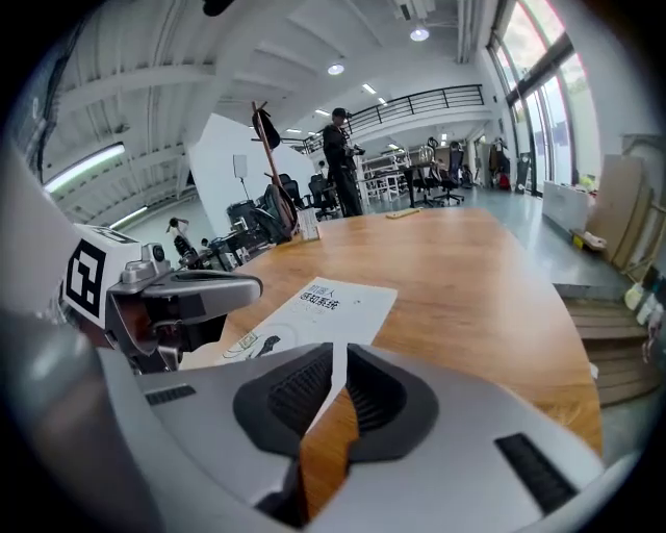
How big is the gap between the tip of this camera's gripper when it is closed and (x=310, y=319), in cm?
16.1

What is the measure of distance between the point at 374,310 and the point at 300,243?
57.9 cm

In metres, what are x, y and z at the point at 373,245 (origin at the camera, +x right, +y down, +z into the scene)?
(0.111, -0.068, 0.473)

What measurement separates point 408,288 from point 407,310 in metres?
0.053

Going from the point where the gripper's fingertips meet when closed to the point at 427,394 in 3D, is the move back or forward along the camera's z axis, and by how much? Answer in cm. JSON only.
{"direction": "back", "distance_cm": 5.8}

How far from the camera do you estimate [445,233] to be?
412 mm

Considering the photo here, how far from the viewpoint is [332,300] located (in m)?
0.288

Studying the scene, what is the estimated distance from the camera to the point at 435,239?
39.6 cm

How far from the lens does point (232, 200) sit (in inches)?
107.41

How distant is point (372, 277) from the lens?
1.062ft

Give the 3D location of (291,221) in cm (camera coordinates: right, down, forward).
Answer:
(-28.6, -29.3, 95.5)

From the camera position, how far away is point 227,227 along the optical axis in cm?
267.0

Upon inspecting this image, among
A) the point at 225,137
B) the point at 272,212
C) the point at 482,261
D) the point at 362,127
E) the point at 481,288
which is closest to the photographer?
the point at 481,288

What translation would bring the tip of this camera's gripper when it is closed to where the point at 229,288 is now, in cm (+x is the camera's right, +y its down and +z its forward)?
(-8.7, -3.4, 1.5)

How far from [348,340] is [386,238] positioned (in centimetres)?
38.0

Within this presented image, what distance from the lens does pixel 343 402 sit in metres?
0.134

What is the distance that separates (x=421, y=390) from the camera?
0.167 feet

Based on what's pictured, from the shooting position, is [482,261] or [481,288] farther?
[482,261]

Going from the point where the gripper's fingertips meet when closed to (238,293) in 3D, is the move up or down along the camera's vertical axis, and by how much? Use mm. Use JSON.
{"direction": "up", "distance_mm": 30}

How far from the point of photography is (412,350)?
0.165 m

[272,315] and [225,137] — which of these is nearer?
[272,315]

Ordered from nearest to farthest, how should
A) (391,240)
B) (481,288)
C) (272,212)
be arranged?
(481,288) < (391,240) < (272,212)

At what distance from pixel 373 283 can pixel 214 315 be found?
10.29 inches

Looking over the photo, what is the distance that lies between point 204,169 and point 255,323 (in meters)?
3.588

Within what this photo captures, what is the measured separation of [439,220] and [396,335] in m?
0.535

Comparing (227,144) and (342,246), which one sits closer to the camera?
(342,246)

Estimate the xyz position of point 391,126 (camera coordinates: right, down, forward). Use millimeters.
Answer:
(1847, -4757, 4088)
